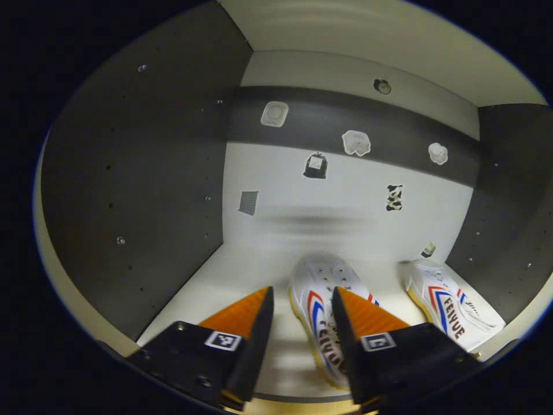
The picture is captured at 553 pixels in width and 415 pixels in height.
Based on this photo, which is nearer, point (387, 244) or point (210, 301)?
point (210, 301)

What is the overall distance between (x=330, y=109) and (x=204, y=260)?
0.302 metres

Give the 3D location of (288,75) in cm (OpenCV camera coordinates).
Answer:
(0.7, -21.9, 20.5)

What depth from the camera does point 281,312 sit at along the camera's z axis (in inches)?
6.61

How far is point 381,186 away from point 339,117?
128 millimetres

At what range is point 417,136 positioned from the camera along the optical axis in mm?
194

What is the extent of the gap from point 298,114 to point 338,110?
5.5cm

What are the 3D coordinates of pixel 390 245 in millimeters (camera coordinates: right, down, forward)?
(192, 74, 267)

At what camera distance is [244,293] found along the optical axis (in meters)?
0.195

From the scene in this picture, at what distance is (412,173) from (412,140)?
0.059 m

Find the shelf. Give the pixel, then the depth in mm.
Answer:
[212,287], 197 mm

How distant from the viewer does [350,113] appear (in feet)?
0.683

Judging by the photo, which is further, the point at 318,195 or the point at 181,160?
the point at 318,195

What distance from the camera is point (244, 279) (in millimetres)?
223

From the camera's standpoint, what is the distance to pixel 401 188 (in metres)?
0.230

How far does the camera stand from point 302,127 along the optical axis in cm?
22.9

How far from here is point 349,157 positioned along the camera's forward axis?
0.232 meters

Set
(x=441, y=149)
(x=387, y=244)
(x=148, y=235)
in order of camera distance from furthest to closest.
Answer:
(x=387, y=244) > (x=441, y=149) > (x=148, y=235)
